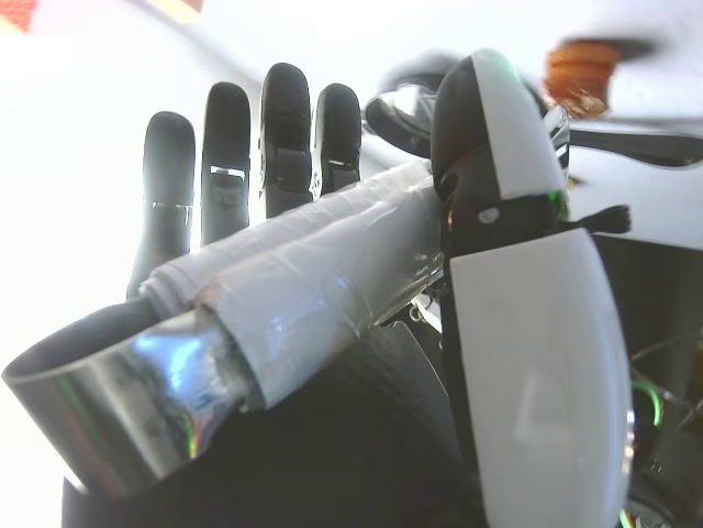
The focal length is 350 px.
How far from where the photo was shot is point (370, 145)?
1.708ft

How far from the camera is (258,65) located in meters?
0.344

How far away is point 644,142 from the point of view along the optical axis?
246 millimetres

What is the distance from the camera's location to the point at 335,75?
32.1 centimetres

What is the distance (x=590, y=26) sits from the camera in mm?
183

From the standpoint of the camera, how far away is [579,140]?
10.94 inches

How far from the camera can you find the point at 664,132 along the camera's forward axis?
240 millimetres

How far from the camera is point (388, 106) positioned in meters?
0.353

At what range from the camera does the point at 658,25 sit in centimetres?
16.9
